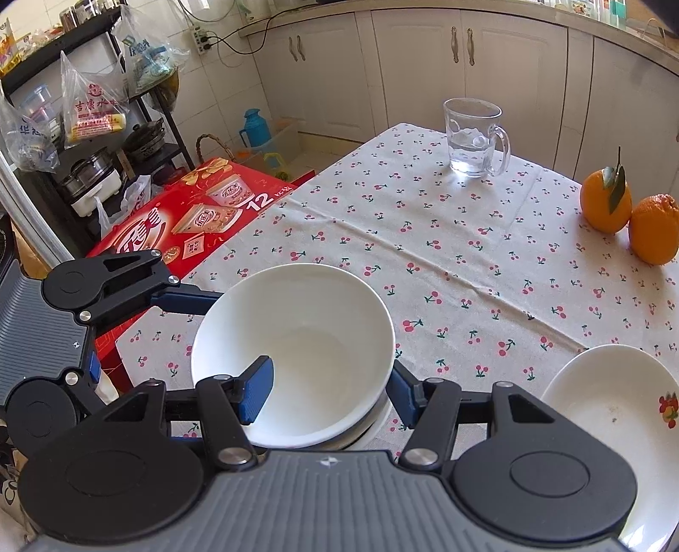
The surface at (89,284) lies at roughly 150mm from the camera.
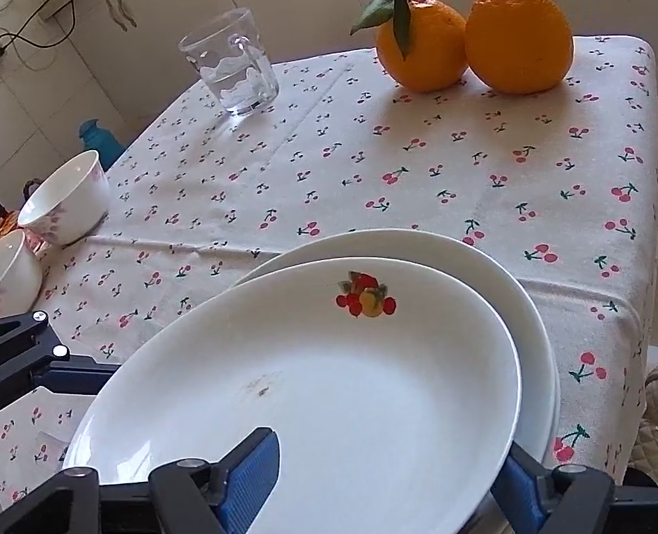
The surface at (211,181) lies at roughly 446mm from the camera.
